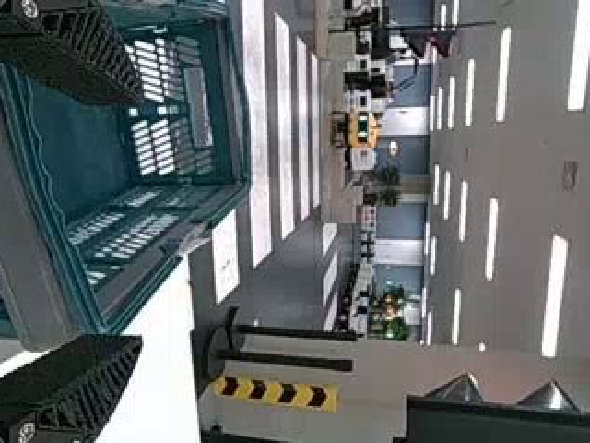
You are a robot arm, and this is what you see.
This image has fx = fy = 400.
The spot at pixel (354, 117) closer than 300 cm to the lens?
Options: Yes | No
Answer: No
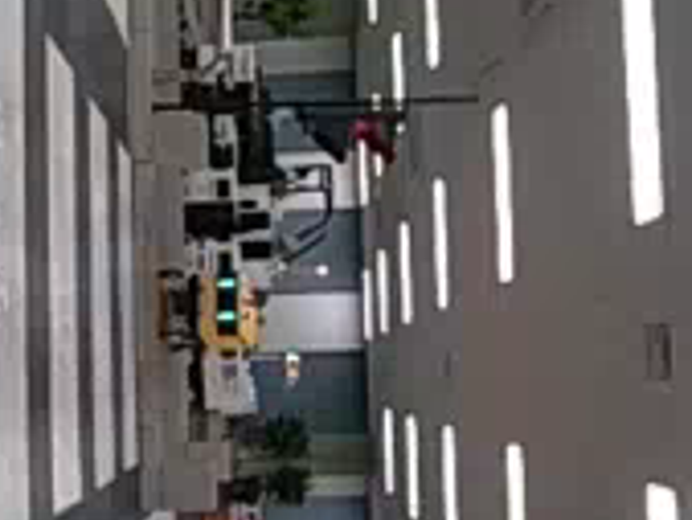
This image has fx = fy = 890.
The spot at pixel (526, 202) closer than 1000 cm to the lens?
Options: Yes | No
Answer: Yes
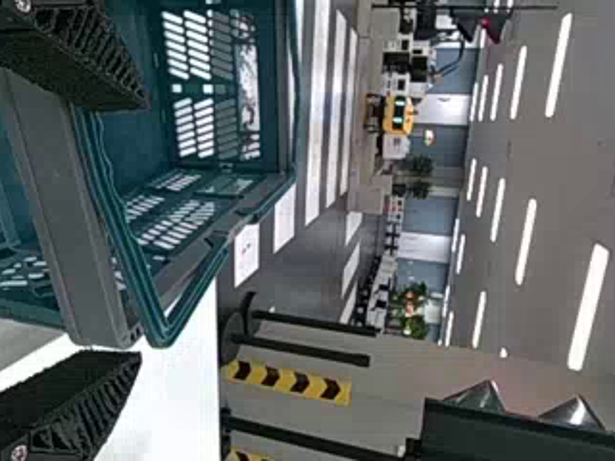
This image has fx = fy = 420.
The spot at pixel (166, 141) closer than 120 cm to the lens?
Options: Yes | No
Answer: Yes
